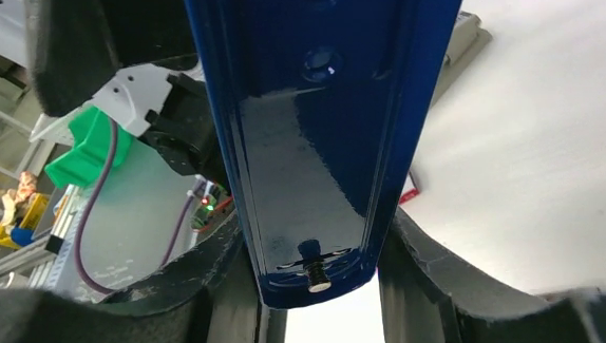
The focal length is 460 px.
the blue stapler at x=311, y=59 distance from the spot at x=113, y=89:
17.0 inches.
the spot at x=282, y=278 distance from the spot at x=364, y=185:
1.7 inches.
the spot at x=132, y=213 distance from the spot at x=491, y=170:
21.8 inches.
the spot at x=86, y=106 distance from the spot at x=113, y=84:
20.0 inches.
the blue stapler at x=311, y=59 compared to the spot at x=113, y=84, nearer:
The blue stapler at x=311, y=59.
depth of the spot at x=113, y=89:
17.6 inches.
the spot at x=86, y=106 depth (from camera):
35.1 inches.
